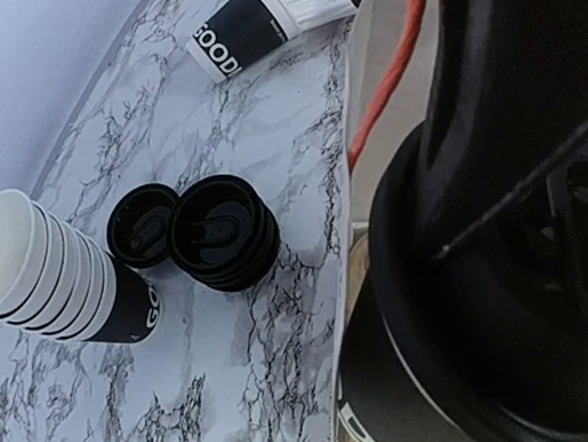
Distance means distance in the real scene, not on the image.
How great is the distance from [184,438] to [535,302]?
0.392 metres

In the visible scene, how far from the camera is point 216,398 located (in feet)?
1.247

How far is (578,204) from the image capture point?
0.076 metres

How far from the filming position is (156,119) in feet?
1.689

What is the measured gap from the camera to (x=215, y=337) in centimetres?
40.1

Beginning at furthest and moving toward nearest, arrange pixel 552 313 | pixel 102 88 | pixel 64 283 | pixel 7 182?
pixel 102 88 → pixel 7 182 → pixel 64 283 → pixel 552 313

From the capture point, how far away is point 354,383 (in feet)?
0.417

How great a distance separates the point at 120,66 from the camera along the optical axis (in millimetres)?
574

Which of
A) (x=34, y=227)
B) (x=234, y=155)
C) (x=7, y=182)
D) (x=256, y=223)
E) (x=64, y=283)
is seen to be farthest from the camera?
(x=7, y=182)

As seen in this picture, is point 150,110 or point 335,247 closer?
point 335,247

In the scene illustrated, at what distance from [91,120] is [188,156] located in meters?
0.181

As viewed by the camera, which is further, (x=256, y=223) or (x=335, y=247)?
(x=335, y=247)

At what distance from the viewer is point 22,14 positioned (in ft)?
1.513

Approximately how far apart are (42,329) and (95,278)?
0.056m

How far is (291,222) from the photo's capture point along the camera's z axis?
421mm

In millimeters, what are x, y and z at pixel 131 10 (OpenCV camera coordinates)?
(-258, -327, 622)

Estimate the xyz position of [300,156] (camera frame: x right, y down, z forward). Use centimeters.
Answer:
(0.6, -6.3, 44.3)

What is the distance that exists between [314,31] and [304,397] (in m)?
0.397

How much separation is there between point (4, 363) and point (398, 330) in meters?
0.560

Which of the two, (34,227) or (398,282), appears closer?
(398,282)

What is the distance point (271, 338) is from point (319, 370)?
0.169 ft

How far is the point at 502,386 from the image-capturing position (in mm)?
66

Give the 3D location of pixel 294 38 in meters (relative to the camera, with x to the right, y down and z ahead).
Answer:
(-0.002, -0.206, 0.481)
